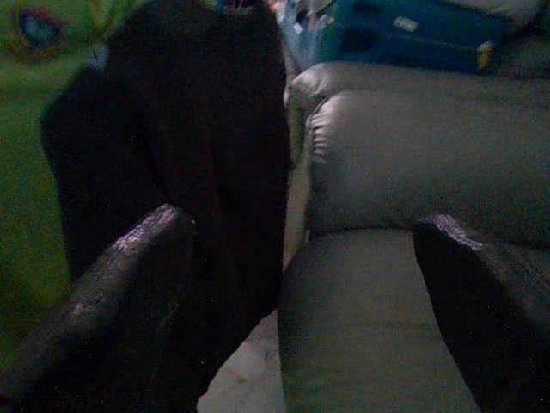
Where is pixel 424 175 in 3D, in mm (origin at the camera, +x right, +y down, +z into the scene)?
(199, -36, 463)

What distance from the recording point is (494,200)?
0.482 m

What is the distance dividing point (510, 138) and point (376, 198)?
214mm

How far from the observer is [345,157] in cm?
45.5

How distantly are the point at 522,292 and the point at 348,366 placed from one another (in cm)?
31.2

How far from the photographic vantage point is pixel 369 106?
19.37 inches

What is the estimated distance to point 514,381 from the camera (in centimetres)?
6.6

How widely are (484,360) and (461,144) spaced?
0.467 m

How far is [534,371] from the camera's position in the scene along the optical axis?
0.208 ft

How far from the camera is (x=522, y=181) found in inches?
18.89

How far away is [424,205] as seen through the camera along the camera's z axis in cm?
47.1

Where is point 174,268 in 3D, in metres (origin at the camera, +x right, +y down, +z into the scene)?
(-0.025, 0.016, 0.086)

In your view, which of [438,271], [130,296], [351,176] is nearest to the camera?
[130,296]

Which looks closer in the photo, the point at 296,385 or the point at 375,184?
the point at 296,385

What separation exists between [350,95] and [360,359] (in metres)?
0.356

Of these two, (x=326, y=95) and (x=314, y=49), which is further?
(x=314, y=49)

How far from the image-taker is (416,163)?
461 millimetres

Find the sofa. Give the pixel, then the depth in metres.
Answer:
[405,172], 0.460 metres
